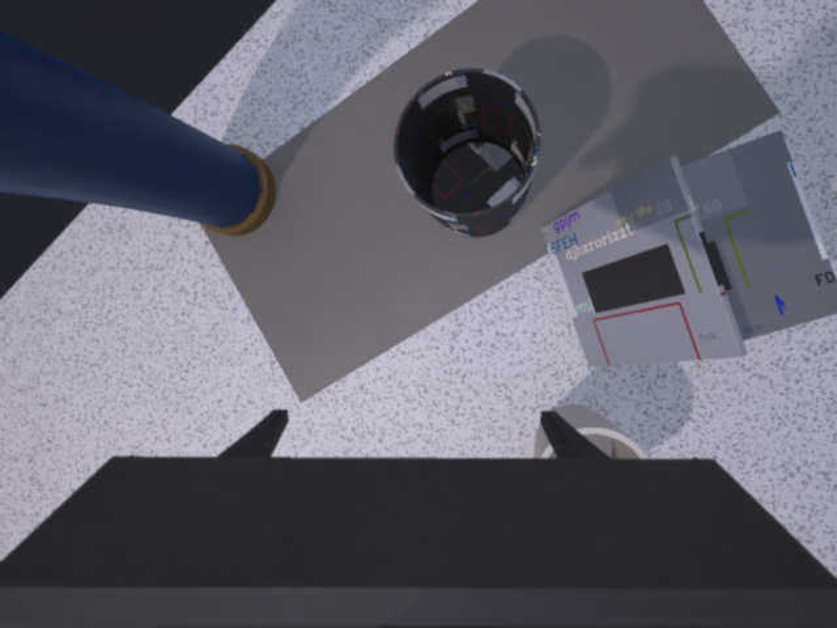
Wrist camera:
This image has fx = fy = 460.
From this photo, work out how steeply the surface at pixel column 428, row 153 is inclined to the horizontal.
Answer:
88 degrees
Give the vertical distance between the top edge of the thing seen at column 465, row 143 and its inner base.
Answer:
0.126 metres
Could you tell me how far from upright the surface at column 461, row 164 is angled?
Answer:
90 degrees
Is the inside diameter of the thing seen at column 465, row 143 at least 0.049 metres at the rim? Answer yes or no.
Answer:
yes
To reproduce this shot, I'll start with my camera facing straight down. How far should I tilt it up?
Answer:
11 degrees
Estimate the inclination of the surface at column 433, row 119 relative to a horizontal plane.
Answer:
89 degrees
